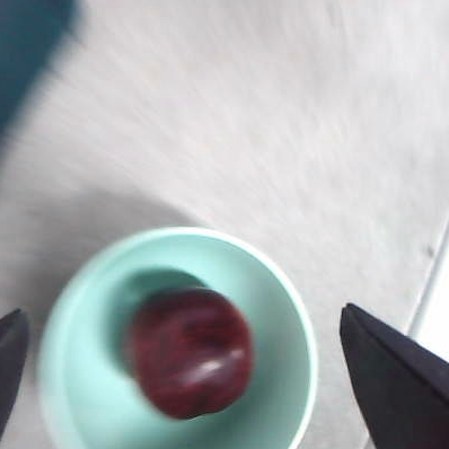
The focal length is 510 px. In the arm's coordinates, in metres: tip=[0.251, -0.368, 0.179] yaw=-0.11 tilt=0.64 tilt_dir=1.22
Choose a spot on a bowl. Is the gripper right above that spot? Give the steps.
Bowl: at (75, 348)
Spot straight below the gripper: (145, 327)
Offset right in the picture ≈ -0.031 m
Offset up in the picture ≈ -0.008 m
Picture right, in the arm's axes = (cos(yaw), sin(yaw)) = (cos(-0.11), sin(-0.11)) = (0.994, -0.110)
Picture up, in the arm's axes = (-sin(yaw), cos(yaw)) = (0.110, 0.994)
Move = offset right × picture right + offset up × picture up = -0.031 × (0.994, -0.110) + (-0.008) × (0.110, 0.994) = (-0.032, -0.005) m
Goal = tip + move = (0.251, -0.368) + (-0.032, -0.005) = (0.219, -0.373) m
Distance to move = √((-0.032)² + (-0.005)²) = 0.032 m
Lined up (within 0.02 m)? 0.032 ≥ 0.02, so no
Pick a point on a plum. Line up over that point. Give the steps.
Plum: at (192, 351)
Spot straight below the gripper: (145, 327)
Offset right in the picture ≈ 0.020 m
Offset up in the picture ≈ -0.010 m
Picture right, in the arm's axes = (cos(yaw), sin(yaw)) = (cos(-0.11), sin(-0.11)) = (0.994, -0.110)
Picture up, in the arm's axes = (-sin(yaw), cos(yaw)) = (0.110, 0.994)
Move = offset right × picture right + offset up × picture up = 0.020 × (0.994, -0.110) + (-0.010) × (0.110, 0.994) = (0.019, -0.012) m
Goal = tip + move = (0.251, -0.368) + (0.019, -0.012) = (0.270, -0.380) m
Distance to move = √(0.019² + (-0.012)²) = 0.022 m
Lined up to begin with (within 0.02 m)? 0.022 ≥ 0.02, so no
